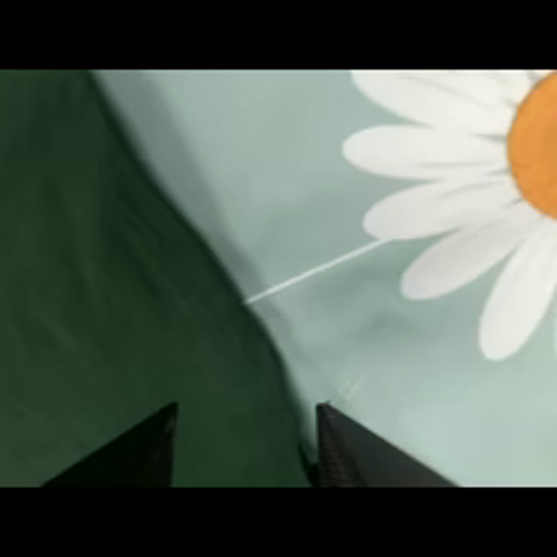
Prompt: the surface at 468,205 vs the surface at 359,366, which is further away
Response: surface at 359,366

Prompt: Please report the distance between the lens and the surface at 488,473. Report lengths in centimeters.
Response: 18.8

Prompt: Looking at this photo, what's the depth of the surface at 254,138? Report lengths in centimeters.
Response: 18.2

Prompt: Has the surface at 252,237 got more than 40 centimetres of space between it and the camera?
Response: No

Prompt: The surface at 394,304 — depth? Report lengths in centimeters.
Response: 18.0

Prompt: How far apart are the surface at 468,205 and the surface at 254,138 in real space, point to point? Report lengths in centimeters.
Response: 6.9

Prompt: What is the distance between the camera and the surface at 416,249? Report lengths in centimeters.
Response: 17.0

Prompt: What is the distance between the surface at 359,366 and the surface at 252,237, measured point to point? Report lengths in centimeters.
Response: 5.8

